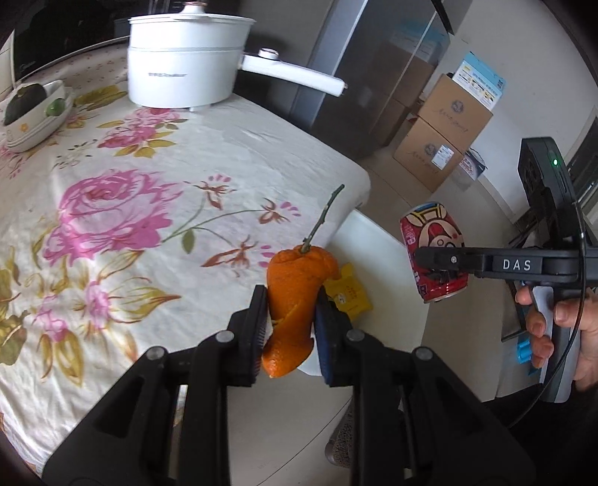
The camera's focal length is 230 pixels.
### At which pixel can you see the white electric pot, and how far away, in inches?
[187, 68], 10.0 in

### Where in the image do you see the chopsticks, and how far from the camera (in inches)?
not in the image

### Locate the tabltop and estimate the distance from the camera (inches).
[156, 224], 7.6 in

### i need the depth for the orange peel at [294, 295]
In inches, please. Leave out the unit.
4.1

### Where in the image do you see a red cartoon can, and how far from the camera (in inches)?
[433, 228], 6.7 in

